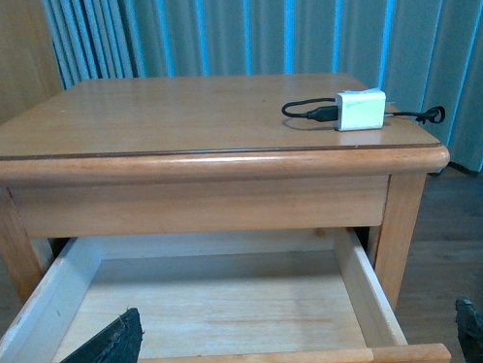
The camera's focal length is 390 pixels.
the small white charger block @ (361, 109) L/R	right
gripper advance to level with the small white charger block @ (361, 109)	33.7 centimetres
